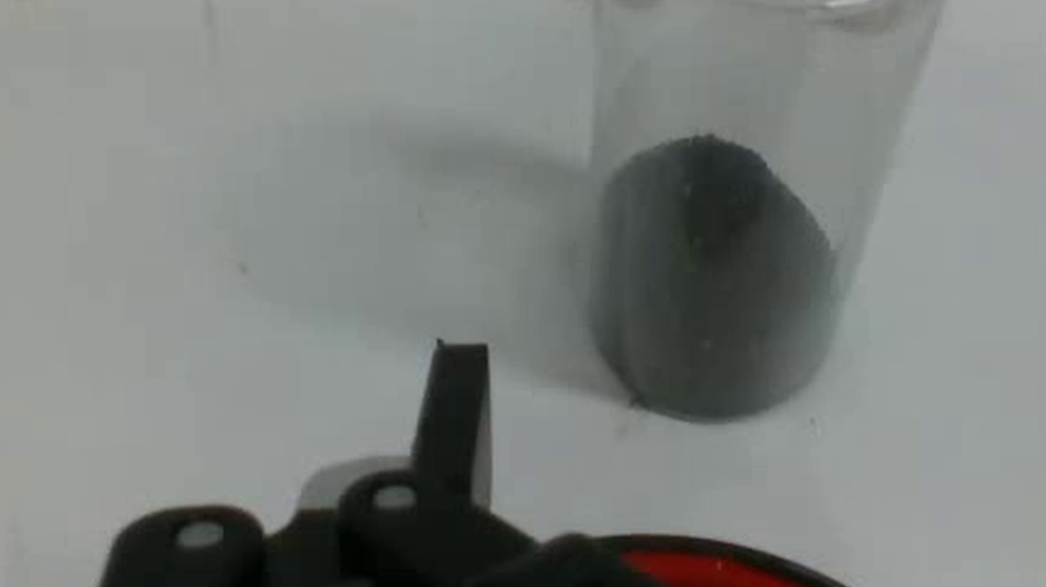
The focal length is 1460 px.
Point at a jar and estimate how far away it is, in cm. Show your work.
Location: (792, 54)
Opposite edges: (592, 11), (923, 66)
Apparent size = √((923 - 592)² + (66 - 11)²) = 336 px
Physical size ≈ 6.2 cm
Depth = focal length · physical size / apparent size = 1460 · 6.2 / 336 = 26.9 cm
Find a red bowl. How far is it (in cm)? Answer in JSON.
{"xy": [743, 578], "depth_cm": 28.7}
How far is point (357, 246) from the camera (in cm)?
39.5
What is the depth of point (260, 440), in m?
0.36
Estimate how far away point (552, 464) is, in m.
0.36
